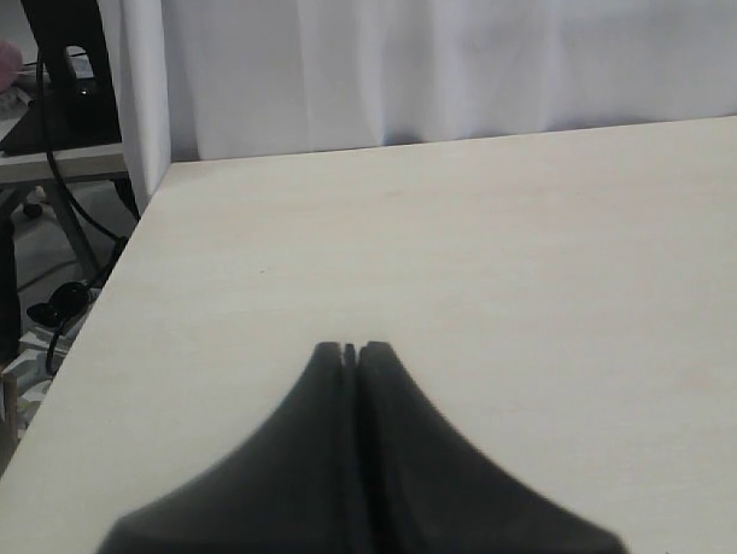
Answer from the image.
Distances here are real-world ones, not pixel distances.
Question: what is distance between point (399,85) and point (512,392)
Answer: 37.2 cm

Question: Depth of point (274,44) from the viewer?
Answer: 55.8 cm

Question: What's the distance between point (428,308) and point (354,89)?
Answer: 28.3 cm

